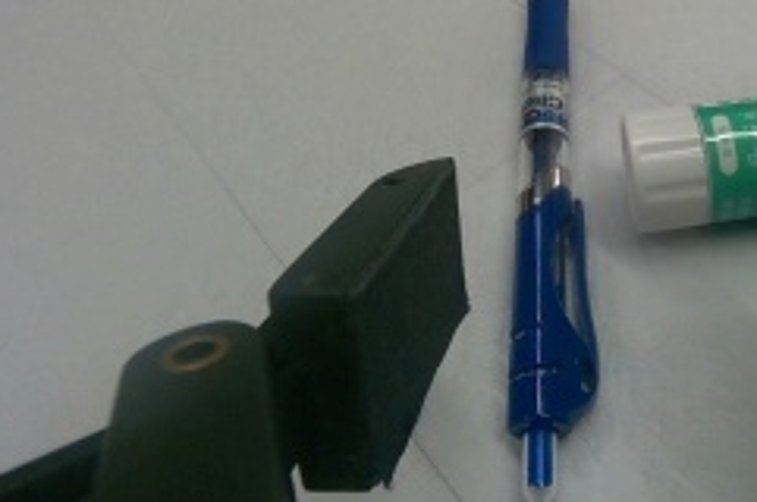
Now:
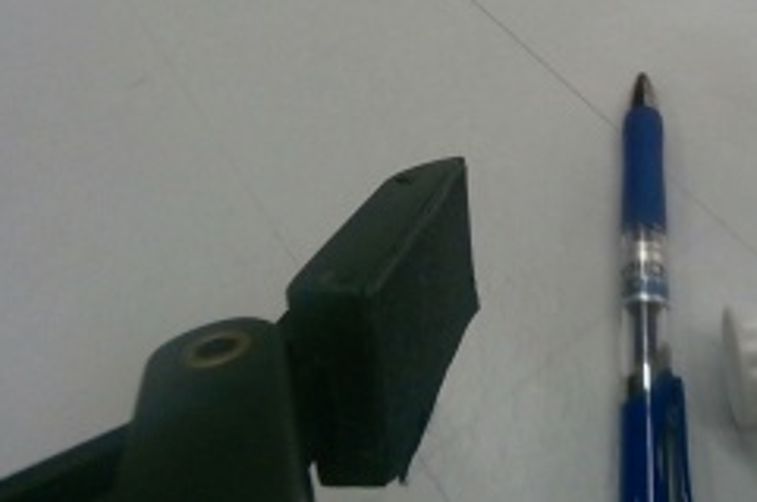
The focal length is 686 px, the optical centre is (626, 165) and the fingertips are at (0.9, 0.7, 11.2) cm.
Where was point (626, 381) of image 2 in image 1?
[520, 196]
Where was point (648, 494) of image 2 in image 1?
[536, 288]
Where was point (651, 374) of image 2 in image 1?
[546, 189]
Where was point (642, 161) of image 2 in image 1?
[544, 16]
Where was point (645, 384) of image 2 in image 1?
[538, 196]
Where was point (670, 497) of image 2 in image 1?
[567, 302]
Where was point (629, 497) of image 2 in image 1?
[521, 298]
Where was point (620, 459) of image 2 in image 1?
[514, 269]
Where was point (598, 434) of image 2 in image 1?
[495, 261]
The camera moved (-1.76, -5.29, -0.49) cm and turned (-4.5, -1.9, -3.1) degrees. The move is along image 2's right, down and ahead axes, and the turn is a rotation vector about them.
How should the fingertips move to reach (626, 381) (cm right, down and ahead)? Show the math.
Match in image 1: (520, 196)
Lens distortion: small
Without the rotation = (520, 196) rotated by (4.5, 1.9, 3.1) degrees = (543, 137)
Parallax in y = 137 - 381 = -244 px
Pixels from centre = 137 - 165 = -28 px
Depth = (focal length * move down - pixels from centre * move ahead) / parallax = (686 * (-5.29) - (-28) * (-0.49)) / (-244) = (-3628.94 - 13.72) / (-244) = -3642.66 / (-244) = 14.9 cm
Right of the camera = (x - centre x) * depth / focal length = (626 - 626) * 14.9 / 686 = 0.0 cm
Down from the camera = (y - centre y) * depth / focal length = (381 - 165) * 14.9 / 686 = 4.7 cm
Offset = (right, down, depth) - fingertips = (0.0, 4.7, 14.9) - (0.9, 0.7, 11.2) = (-0.9, 4.0, 3.7) cm
Between the fingers? no
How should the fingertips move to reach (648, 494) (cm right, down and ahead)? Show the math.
Match in image 1: (536, 288)
Lens distortion: small
Without the rotation = (536, 288) rotated by (4.5, 1.9, 3.1) degrees = (555, 228)
Parallax in y = 228 - 494 = -266 px
Pixels from centre = 228 - 165 = 63 px
Depth = (focal length * move down - pixels from centre * move ahead) / parallax = (686 * (-5.29) - 63 * (-0.49)) / (-266) = (-3628.94 - (-30.87)) / (-266) = -3598.07 / (-266) = 13.5 cm
Right of the camera = (x - centre x) * depth / focal length = (648 - 626) * 13.5 / 686 = 0.4 cm
Down from the camera = (y - centre y) * depth / focal length = (494 - 165) * 13.5 / 686 = 6.5 cm
Offset = (right, down, depth) - fingertips = (0.4, 6.5, 13.5) - (0.9, 0.7, 11.2) = (-0.5, 5.8, 2.3) cm
Between the fingers? no
